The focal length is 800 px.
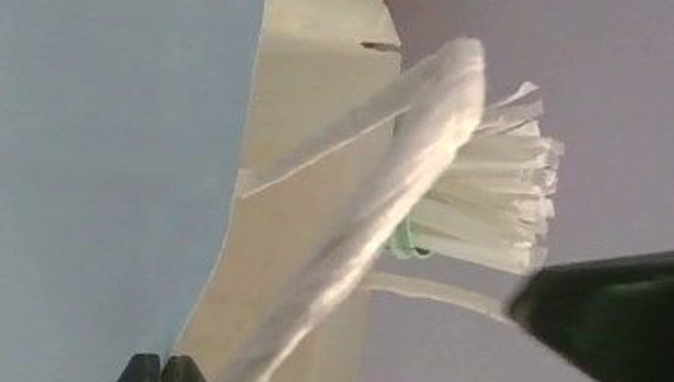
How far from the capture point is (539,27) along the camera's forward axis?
0.797 m

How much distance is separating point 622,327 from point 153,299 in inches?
3.64

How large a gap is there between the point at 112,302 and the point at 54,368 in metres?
0.018

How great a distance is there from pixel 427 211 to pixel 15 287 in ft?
1.680

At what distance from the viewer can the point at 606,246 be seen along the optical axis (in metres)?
0.766

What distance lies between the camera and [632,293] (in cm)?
16.9

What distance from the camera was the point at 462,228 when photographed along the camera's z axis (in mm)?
647

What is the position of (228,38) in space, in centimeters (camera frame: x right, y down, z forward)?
(-2.2, -3.0, 15.8)

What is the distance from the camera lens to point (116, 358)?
0.491 feet

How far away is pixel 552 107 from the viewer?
0.789 meters

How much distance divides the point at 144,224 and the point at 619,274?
0.094 m

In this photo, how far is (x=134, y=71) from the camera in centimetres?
16.1

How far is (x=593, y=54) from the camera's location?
0.778 m

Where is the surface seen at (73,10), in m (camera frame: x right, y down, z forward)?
(-0.056, -0.039, 0.167)

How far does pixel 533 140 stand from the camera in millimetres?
635

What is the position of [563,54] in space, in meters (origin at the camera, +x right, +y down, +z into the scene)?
(0.198, -0.121, 0.788)
